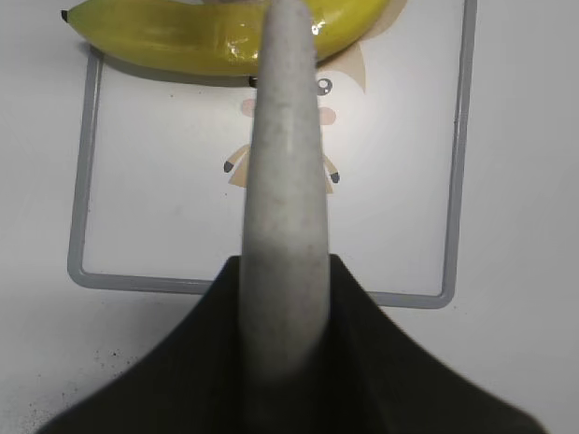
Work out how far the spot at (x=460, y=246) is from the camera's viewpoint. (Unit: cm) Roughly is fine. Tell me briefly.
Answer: About 28 centimeters from the camera.
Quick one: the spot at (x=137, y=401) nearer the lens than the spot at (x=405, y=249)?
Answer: yes
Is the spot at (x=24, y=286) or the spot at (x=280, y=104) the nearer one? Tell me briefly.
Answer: The spot at (x=280, y=104), by the look of it.
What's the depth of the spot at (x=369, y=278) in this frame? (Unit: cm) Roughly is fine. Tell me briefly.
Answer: Roughly 27 centimeters.
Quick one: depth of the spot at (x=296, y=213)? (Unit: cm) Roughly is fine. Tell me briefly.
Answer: Roughly 9 centimeters.
